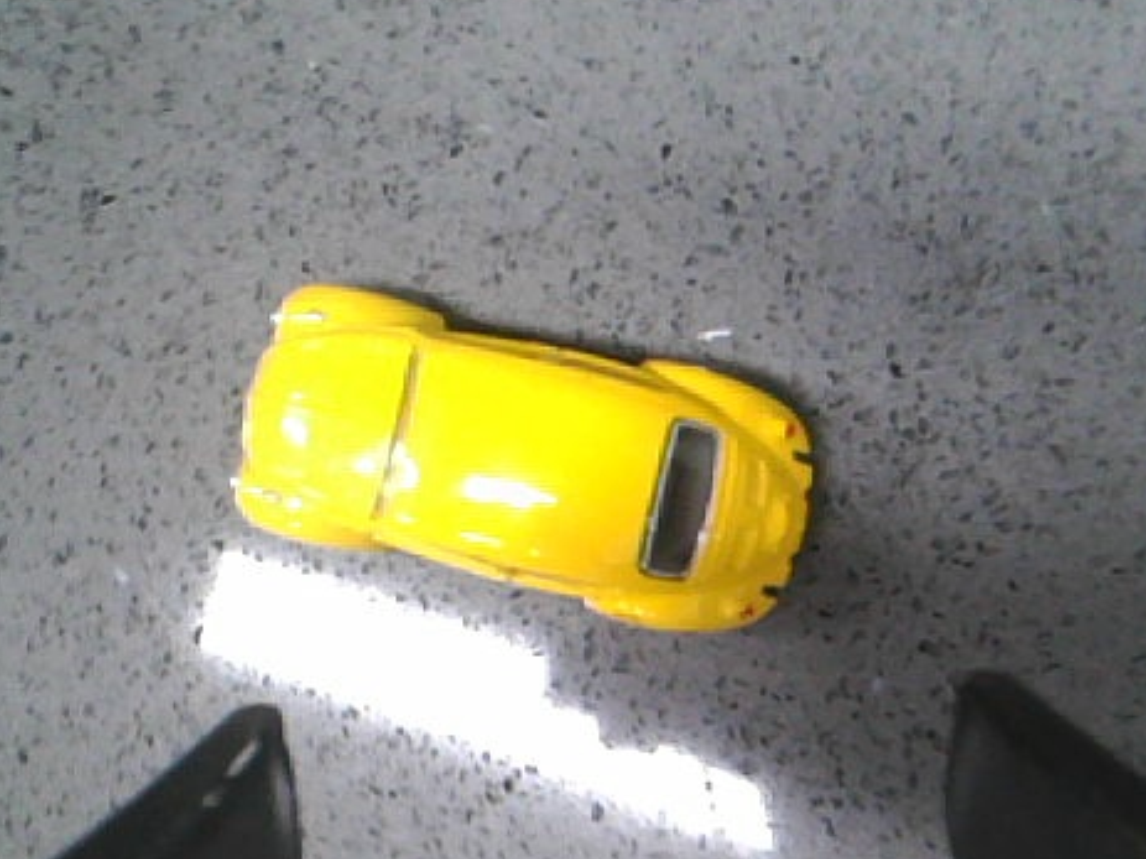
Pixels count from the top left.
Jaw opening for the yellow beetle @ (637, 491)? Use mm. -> approximately 41 millimetres
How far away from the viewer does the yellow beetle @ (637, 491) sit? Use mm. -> approximately 199 millimetres
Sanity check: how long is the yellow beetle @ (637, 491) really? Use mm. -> approximately 102 millimetres
